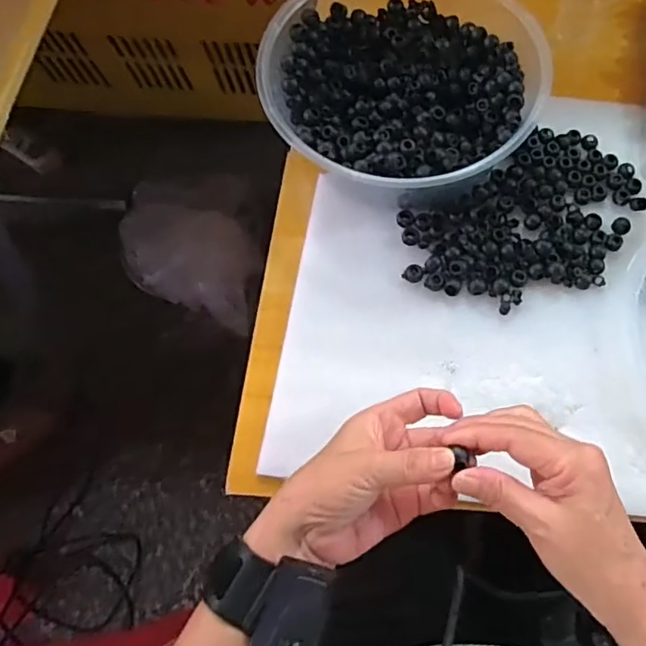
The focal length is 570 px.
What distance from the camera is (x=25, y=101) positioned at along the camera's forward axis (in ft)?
4.258

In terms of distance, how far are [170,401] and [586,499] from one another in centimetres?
93.6

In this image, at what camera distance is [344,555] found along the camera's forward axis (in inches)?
15.42

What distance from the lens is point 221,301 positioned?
0.950 metres

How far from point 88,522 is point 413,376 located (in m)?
0.836

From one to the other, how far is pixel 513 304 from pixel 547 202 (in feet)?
0.350

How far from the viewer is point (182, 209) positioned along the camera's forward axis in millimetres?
1074

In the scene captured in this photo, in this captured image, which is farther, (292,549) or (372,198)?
(372,198)

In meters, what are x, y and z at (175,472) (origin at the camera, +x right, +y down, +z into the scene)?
(-0.245, 0.254, 1.118)

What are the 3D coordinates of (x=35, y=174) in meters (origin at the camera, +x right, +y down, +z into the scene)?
(-0.659, -0.365, 1.446)

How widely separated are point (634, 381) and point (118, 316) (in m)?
0.996

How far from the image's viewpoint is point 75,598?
3.546 ft

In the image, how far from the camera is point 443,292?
0.494m

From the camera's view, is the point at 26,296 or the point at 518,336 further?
the point at 26,296

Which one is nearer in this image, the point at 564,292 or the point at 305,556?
the point at 305,556

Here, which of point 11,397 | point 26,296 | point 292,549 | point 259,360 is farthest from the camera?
point 11,397

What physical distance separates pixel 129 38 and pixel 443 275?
928 millimetres

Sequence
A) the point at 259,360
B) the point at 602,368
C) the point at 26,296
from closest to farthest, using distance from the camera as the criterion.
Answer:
1. the point at 602,368
2. the point at 259,360
3. the point at 26,296

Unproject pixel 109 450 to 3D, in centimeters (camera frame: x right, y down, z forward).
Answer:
(-37.1, 22.0, 116.7)

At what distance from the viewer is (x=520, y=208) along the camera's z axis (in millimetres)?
499

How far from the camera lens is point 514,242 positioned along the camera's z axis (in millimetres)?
488

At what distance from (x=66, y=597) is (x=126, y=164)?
85.0cm

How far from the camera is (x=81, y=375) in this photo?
1.187m
